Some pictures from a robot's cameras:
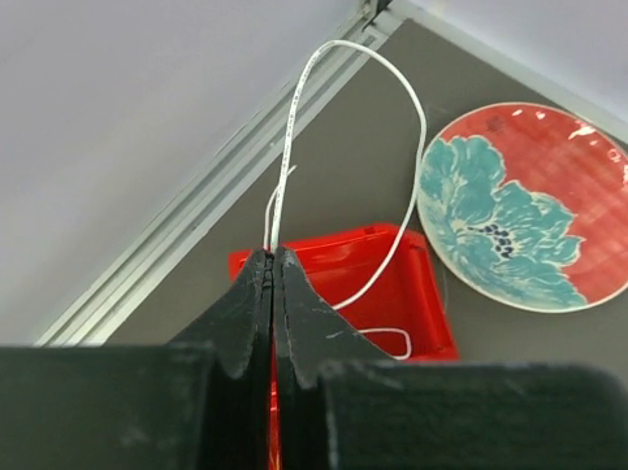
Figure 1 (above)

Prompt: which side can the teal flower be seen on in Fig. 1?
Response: right

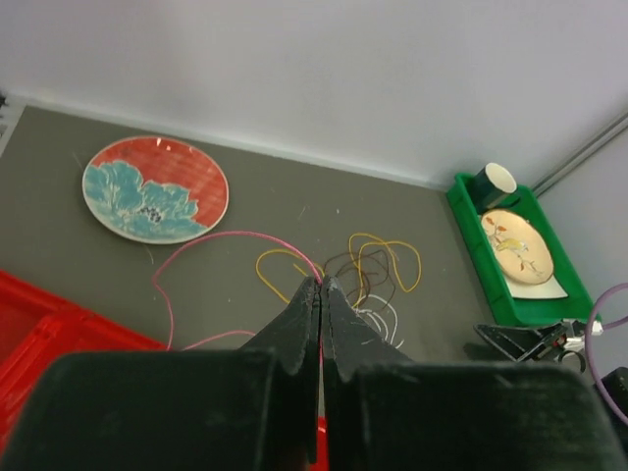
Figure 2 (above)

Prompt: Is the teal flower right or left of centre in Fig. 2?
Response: left

